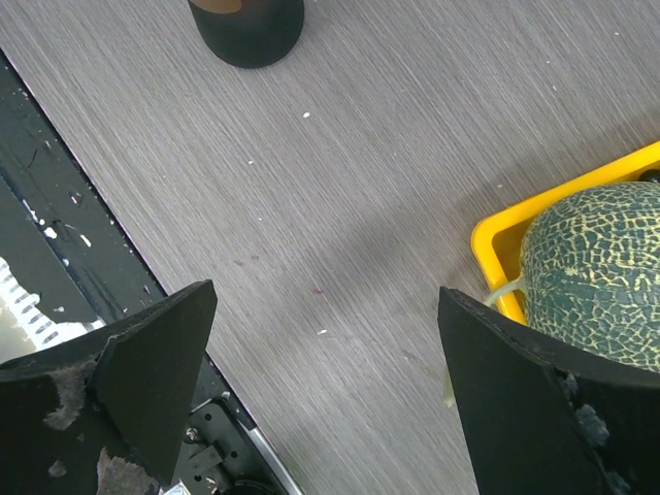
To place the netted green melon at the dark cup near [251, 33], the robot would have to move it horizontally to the left in the image.
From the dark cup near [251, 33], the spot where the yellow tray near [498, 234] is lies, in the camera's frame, 17.7 cm right, 14.7 cm down and 0.7 cm back.
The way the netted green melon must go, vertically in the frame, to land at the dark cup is up.
